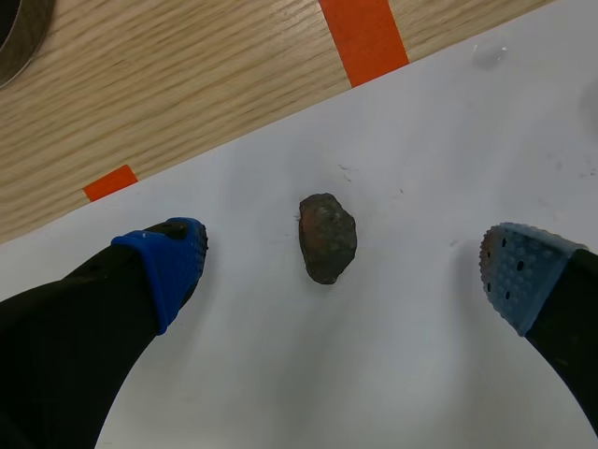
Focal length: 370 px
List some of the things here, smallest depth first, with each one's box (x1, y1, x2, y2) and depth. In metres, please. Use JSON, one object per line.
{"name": "dark brown rock", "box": [299, 194, 357, 284], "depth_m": 0.116}
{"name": "white paper sheet", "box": [0, 0, 598, 449], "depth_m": 0.142}

